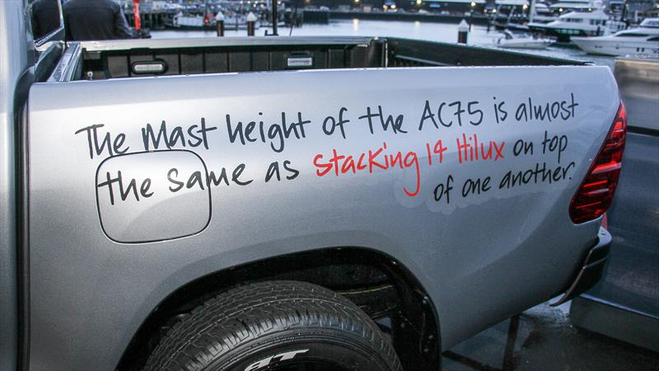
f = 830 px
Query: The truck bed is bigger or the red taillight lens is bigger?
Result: the truck bed
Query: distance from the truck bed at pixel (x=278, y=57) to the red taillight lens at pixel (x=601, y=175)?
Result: 1.07 metres
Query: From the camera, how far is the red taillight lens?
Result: 2.39 metres
